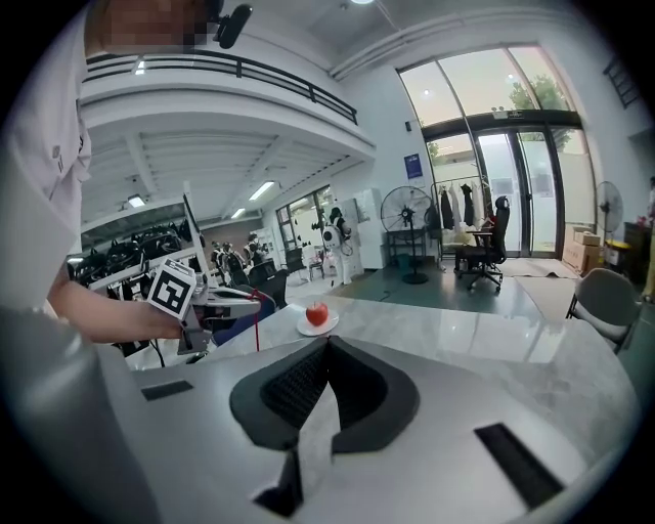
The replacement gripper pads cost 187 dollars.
I'd like the distance from the camera to the point at x=425, y=239. Answer in feet. Format: JSON
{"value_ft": 9.2}
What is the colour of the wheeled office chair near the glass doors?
The wheeled office chair is black.
depth check: the apple at x=317, y=312 beyond the point at x=231, y=164? Format: JSON
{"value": false}
Now determine: the point at x=320, y=170 or the point at x=451, y=168, which is farther from the camera? Format: JSON
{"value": "point at x=320, y=170"}
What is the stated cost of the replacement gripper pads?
187 dollars
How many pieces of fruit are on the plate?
One piece of fruit
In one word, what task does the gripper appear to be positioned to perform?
Grasping
